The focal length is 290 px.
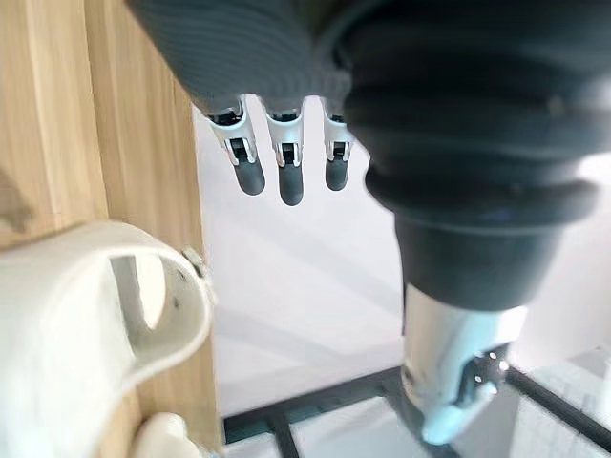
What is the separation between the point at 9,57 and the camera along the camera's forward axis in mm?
108

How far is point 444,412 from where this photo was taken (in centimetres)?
7.8

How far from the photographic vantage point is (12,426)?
0.292 feet

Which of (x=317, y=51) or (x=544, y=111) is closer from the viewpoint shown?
(x=544, y=111)

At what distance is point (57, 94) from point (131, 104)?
0.09 m

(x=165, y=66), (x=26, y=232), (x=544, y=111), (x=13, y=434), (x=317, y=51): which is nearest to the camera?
(x=544, y=111)

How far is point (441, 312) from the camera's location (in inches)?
2.48

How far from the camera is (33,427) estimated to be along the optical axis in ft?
0.32

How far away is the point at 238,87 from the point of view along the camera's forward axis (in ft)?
0.26

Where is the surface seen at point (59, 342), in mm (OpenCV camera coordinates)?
(-100, 41, 112)

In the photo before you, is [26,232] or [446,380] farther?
[26,232]

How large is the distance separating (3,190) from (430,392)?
6.26 inches

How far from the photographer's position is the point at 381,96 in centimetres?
5.0

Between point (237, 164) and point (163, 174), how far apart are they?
0.435 feet

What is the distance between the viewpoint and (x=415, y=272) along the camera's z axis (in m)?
0.06

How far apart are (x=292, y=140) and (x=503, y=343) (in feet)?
0.35

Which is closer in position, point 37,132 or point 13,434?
point 13,434

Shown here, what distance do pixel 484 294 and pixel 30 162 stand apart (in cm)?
17.4

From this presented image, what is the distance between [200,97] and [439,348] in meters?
0.10

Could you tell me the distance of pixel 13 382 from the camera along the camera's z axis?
0.298 feet

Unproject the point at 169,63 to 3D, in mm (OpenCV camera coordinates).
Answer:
(-39, -46, 77)

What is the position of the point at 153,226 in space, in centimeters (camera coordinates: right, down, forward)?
(-14.1, -0.9, 25.2)

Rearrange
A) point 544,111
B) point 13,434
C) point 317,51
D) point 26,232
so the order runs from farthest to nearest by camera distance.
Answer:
1. point 26,232
2. point 13,434
3. point 317,51
4. point 544,111
